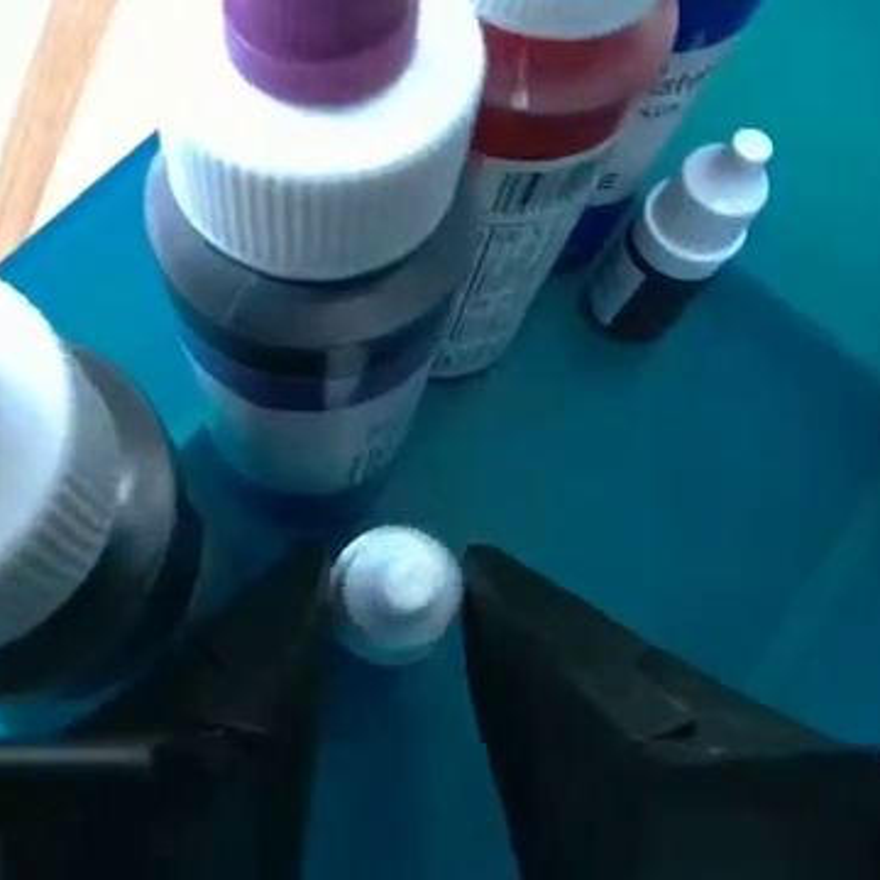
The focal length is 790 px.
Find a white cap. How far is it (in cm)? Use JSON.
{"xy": [397, 570], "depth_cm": 9.8}
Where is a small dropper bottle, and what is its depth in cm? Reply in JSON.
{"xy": [685, 235], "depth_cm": 12.4}
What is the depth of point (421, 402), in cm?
15.3
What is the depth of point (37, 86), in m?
0.177
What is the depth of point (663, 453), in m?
0.152
